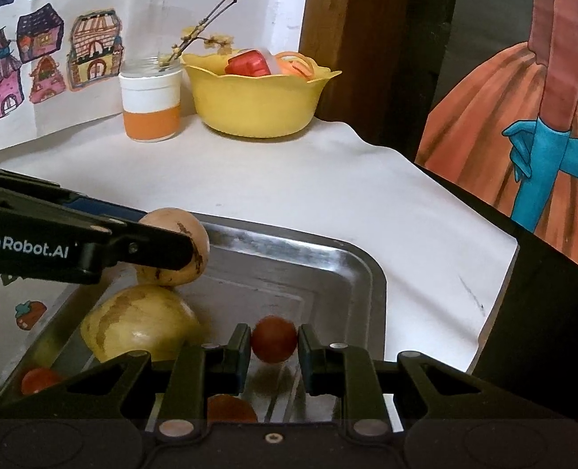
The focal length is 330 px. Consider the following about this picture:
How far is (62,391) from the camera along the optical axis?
0.180ft

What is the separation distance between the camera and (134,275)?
8.55 inches

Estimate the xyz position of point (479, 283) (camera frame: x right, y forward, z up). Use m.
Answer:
(0.178, 0.269, -0.043)

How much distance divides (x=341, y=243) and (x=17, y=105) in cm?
39.4

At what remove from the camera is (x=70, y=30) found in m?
0.276

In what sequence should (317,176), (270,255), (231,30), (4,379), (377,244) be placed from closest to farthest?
(4,379) < (270,255) < (377,244) < (317,176) < (231,30)

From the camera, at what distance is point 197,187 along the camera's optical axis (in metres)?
0.326

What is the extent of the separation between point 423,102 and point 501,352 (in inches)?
25.24

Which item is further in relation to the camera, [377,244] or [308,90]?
[308,90]

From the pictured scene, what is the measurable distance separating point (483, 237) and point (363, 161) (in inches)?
7.19

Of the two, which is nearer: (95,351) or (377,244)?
(95,351)

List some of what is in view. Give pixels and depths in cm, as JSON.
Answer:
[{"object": "small red tomato", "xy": [274, 339], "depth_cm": 13.6}, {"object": "large painting", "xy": [536, 125], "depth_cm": 46.6}, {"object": "tray", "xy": [372, 284], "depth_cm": 21.7}, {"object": "bigger streaked melon", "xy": [142, 324], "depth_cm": 13.0}, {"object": "yellow bowl", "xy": [257, 98], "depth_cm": 36.6}, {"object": "orange-and-white jar", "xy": [151, 112], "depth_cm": 37.0}]

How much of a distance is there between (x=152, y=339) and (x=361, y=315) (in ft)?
0.419

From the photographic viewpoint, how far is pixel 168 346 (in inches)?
5.24

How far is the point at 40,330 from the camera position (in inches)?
5.98

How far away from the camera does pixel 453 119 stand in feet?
1.908

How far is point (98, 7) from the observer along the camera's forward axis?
0.942ft

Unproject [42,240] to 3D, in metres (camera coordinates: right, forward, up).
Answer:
(-0.073, 0.079, -0.001)
